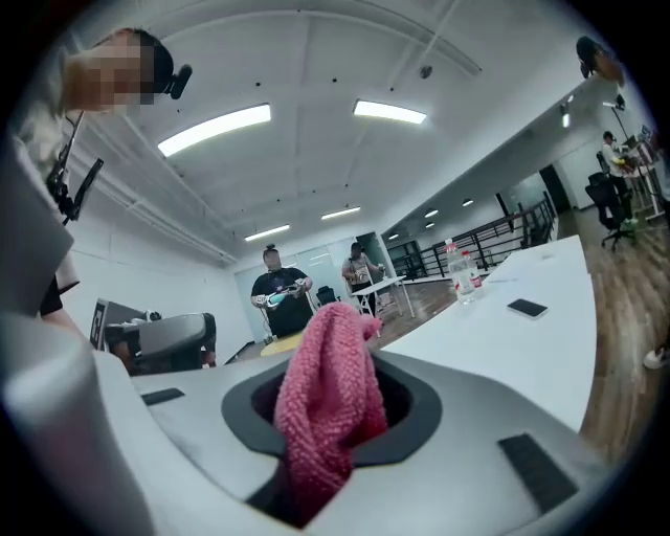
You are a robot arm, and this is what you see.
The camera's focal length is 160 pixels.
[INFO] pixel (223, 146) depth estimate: 185.8 centimeters
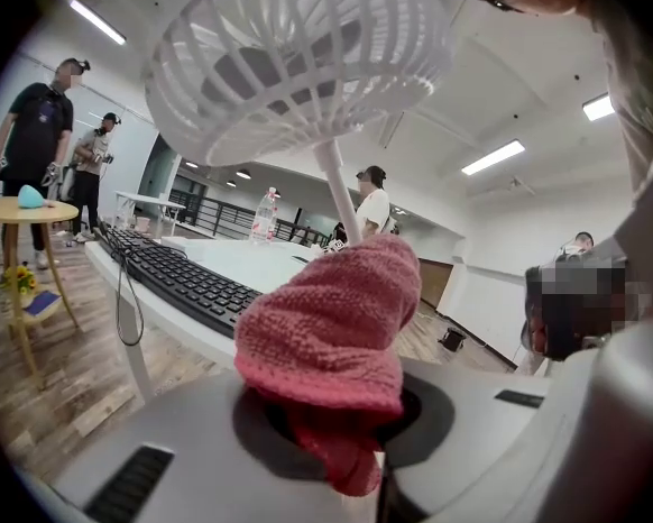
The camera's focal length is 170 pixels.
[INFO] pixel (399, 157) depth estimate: 318.8 centimeters
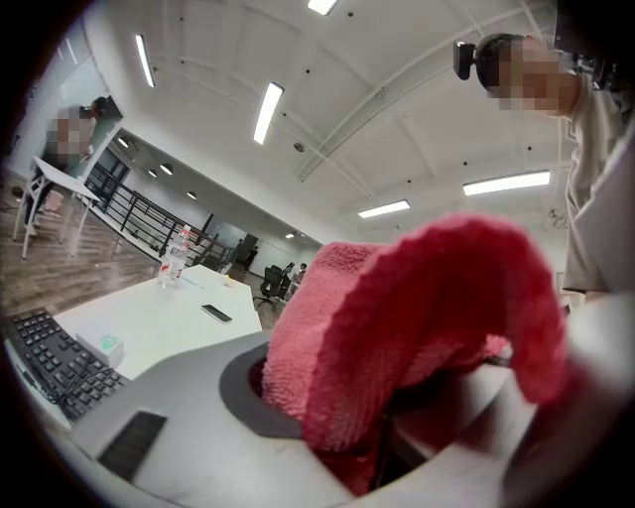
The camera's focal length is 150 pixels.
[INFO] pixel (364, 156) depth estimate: 248.2 centimeters
